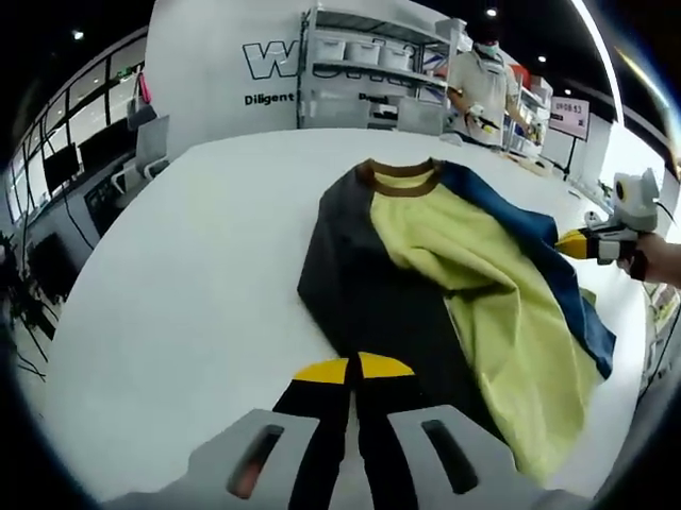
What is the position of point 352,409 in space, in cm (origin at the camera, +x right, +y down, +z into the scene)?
(0.4, 8.5, 10.3)

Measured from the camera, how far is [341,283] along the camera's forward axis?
15.0cm

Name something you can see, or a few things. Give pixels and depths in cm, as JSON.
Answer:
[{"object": "shirt", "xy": [447, 265], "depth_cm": 16.4}]

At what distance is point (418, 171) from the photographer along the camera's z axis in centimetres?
32.5

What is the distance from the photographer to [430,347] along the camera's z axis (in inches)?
4.62

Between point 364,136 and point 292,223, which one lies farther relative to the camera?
point 364,136

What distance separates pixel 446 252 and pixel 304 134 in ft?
2.36

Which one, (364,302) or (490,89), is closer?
(364,302)

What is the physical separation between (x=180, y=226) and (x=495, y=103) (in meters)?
1.61

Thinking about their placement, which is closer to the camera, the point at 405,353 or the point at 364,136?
the point at 405,353

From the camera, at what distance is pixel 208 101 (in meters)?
1.58

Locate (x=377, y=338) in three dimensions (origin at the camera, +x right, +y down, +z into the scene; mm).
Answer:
(18, 48, 122)

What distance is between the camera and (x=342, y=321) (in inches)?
5.29

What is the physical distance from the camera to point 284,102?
196.0 cm

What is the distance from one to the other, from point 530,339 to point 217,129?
8.728ft

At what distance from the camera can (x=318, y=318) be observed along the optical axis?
146 mm

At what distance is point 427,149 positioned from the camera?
64.9 centimetres

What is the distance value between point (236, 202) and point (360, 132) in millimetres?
699
